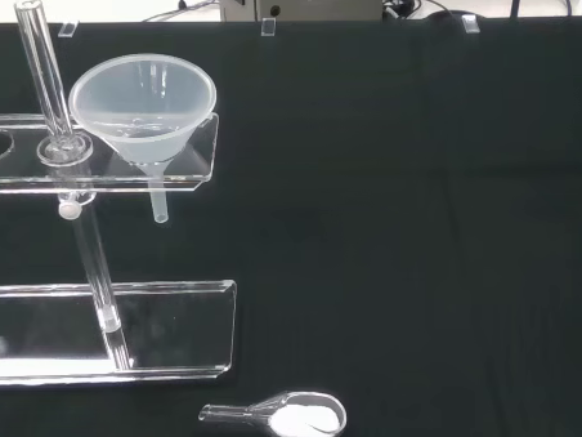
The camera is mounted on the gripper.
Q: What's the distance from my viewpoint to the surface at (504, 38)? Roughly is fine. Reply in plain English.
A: I'd estimate 40 inches.
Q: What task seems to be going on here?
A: It looks like a lab task, probably transferring the white material by pouring it.
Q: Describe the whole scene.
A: A clear plastic stand on the left holds a translucent, cone-shaped piece of labware with a narrow stem, beside a clear glass or plastic rod. Below the stand, a small clear vessel with a narrow neck holds white material. Everything is set against a black cloth, with some cables and equipment along the top edge.
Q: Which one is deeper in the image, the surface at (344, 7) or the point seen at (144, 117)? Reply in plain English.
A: The surface at (344, 7) is deeper.
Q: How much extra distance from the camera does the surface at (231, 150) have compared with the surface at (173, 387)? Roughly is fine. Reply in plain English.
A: The surface at (231, 150) is 9 inches farther back.
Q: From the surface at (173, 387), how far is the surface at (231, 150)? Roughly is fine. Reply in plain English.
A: Just about 12 inches.
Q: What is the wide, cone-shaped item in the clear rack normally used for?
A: It is used to guide liquids or powders into a container with a narrow opening.
